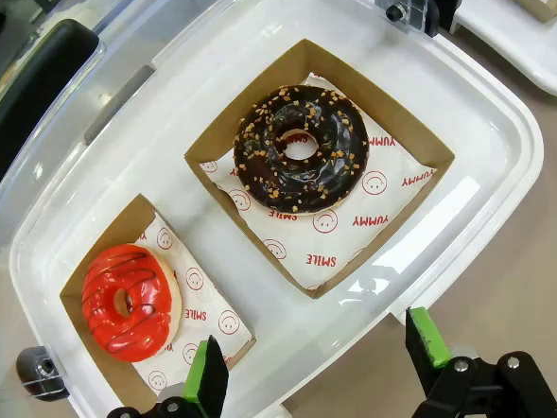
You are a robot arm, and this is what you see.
Q: Which is nearer to us in this shot, the nut-chocolate donut at 301,148 or the surface at 430,348?
A: Going with the surface at 430,348.
Q: How far back from the lens is the red donut at 125,301?
A: Estimated at 24.9 cm.
Q: what is distance between the surface at 140,257 and the nut-chocolate donut at 301,148
A: Estimated: 14.3 cm.
Q: Judging from the image, how far is the surface at 430,348 from the red donut at 125,301?
A: About 23.2 cm, straight-line.
Q: distance from camera to the surface at 39,259?
A: I'd say 30.0 cm.
Q: For the log: distance between the surface at 39,259 and the surface at 112,65?
A: Best guess: 21.3 cm.
Q: Please determine whether the surface at 165,221 is closer to the camera than the surface at 519,181.
A: no
Q: the depth at the surface at 112,65?
A: The depth is 27.4 cm.
